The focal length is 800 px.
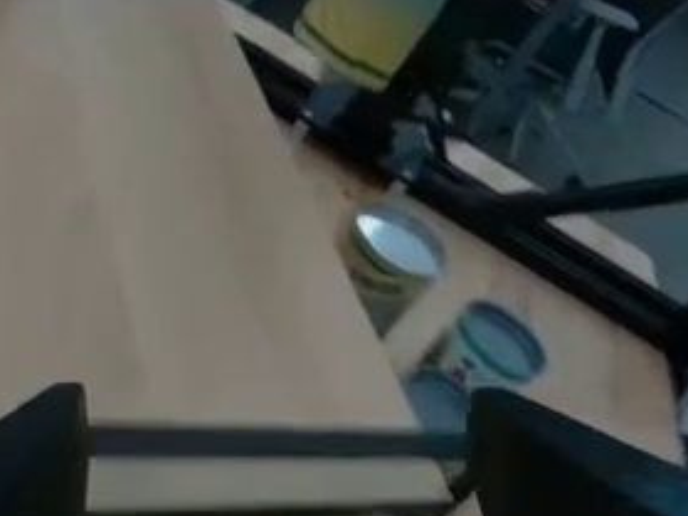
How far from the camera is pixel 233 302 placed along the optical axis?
0.320 meters

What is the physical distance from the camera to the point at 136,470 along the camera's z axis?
8.15 inches

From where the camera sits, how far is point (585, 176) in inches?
120.35

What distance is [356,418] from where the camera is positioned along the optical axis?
30.9 cm

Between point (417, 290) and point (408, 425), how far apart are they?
19.8 centimetres

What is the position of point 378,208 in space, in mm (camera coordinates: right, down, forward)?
(21, -32, 544)

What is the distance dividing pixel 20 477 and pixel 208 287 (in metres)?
0.248

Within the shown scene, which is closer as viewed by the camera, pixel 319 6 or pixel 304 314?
pixel 304 314

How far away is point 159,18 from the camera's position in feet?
1.536

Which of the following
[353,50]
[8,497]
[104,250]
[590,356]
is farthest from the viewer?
[590,356]

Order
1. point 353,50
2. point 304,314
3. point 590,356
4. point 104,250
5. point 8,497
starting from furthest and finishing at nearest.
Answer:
point 590,356
point 353,50
point 304,314
point 104,250
point 8,497

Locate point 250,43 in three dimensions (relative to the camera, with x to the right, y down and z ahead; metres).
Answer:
(-0.097, -0.216, 0.810)

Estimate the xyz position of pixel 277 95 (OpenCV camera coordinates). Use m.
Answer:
(-0.067, -0.157, 0.778)

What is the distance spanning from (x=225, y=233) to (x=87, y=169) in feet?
0.217

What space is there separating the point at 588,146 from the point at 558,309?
8.646ft

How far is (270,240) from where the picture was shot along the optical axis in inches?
14.31

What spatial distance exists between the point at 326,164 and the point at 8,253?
0.493 meters

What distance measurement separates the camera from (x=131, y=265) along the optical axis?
30.5 cm

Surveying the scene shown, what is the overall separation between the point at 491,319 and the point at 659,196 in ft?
0.987

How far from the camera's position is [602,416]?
684 mm

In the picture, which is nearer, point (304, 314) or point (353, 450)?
point (353, 450)

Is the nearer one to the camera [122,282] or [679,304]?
[122,282]

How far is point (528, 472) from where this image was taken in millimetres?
93
